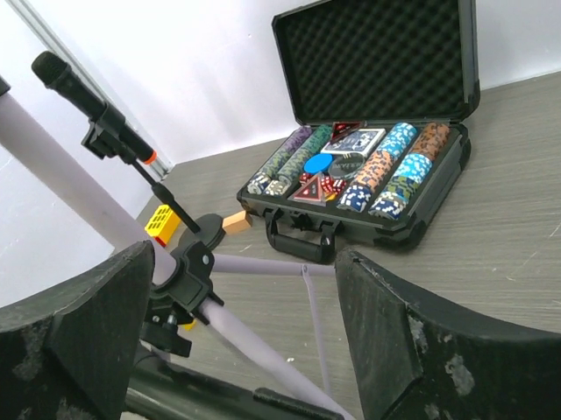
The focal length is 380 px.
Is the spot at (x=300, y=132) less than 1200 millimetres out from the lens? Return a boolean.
True
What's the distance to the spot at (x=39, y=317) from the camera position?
Roughly 72 millimetres.
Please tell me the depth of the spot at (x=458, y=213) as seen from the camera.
Roughly 513 millimetres.
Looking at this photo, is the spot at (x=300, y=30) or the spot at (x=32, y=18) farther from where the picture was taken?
The spot at (x=32, y=18).
